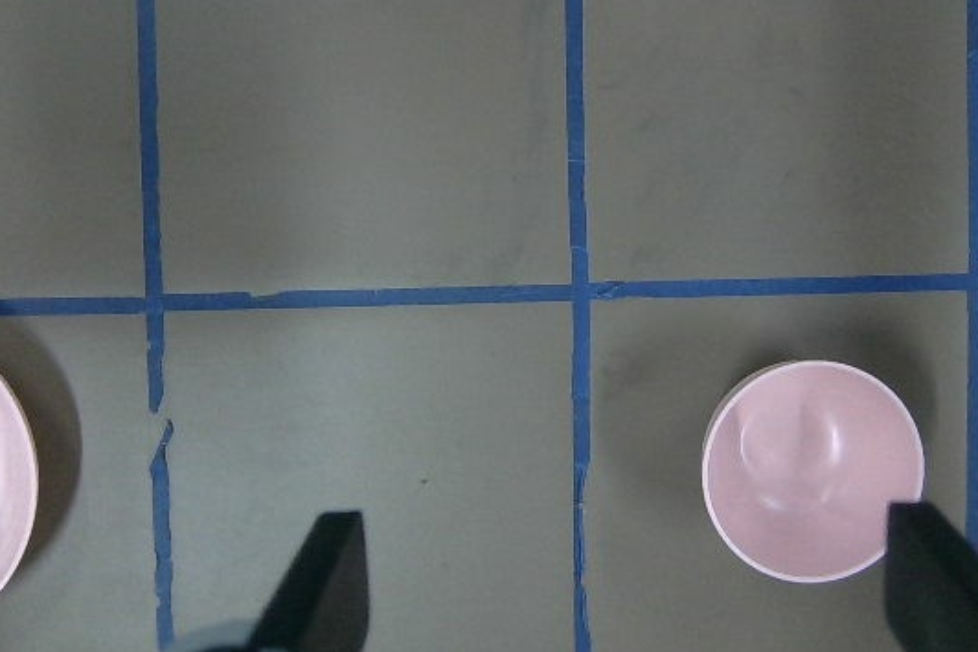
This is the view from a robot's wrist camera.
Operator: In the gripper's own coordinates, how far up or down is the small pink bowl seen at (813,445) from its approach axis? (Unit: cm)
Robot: Down by 11.0 cm.
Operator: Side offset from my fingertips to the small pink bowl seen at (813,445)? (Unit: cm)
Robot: Right by 13.6 cm.
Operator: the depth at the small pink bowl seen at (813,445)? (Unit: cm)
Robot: 50.1 cm.
